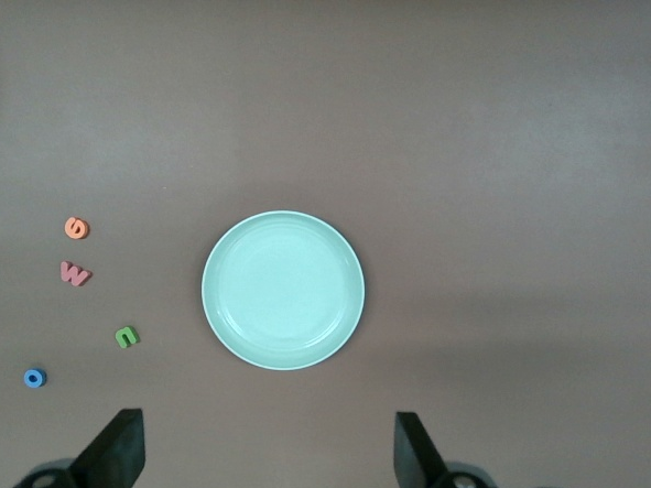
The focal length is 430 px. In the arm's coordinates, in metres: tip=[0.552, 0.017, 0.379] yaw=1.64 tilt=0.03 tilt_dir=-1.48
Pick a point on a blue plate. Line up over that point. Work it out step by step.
Blue plate: at (282, 291)
Spot straight below the gripper: (297, 278)
Offset right in the picture ≈ -0.019 m
Offset up in the picture ≈ -0.016 m
Picture right, in the arm's axes = (cos(yaw), sin(yaw)) = (cos(1.64), sin(1.64)) = (-0.069, 0.998)
Picture up, in the arm's axes = (-sin(yaw), cos(yaw)) = (-0.998, -0.069)
Move = offset right × picture right + offset up × picture up = -0.019 × (-0.069, 0.998) + (-0.016) × (-0.998, -0.069) = (0.017, -0.018) m
Goal = tip + move = (0.552, 0.017) + (0.017, -0.018) = (0.569, -0.001) m
Distance to move = √(0.017² + (-0.018)²) = 0.025 m
Lined up to begin with (within 0.02 m)? 0.025 ≥ 0.02, so no
